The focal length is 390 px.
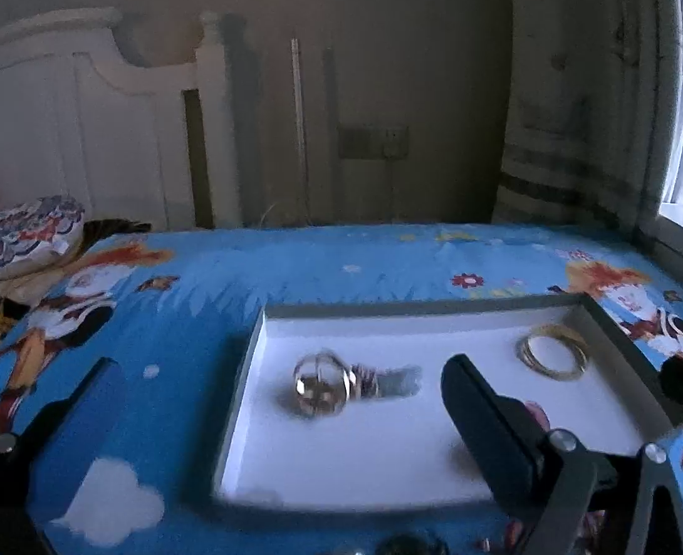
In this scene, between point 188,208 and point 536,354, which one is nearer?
point 536,354

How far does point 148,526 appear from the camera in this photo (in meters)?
0.155

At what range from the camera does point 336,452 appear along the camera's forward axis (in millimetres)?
212

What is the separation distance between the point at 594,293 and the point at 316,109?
76.3 centimetres

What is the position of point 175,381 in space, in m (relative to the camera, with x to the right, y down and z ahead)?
(-0.121, 0.079, 0.262)

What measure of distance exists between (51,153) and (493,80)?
1.250 meters

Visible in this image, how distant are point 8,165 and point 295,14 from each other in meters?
0.969

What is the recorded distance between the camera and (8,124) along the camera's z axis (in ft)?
2.512

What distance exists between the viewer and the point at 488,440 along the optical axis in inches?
3.34

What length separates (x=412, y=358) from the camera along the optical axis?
287mm

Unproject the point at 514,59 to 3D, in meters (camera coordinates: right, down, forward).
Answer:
(0.392, -0.455, 0.679)

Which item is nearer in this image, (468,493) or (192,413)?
(468,493)

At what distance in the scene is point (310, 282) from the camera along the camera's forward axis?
402mm

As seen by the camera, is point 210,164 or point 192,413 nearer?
point 192,413

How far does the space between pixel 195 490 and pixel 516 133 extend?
2.663ft

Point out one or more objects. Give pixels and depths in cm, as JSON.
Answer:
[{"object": "metal watch", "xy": [326, 383], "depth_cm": 23.8}, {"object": "curtain", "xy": [579, 92], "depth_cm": 59.1}, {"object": "white tray", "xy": [410, 458], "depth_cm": 20.8}, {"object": "white headboard", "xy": [66, 104], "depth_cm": 78.2}]

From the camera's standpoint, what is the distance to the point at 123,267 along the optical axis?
410 mm

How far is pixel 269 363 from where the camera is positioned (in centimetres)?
27.8
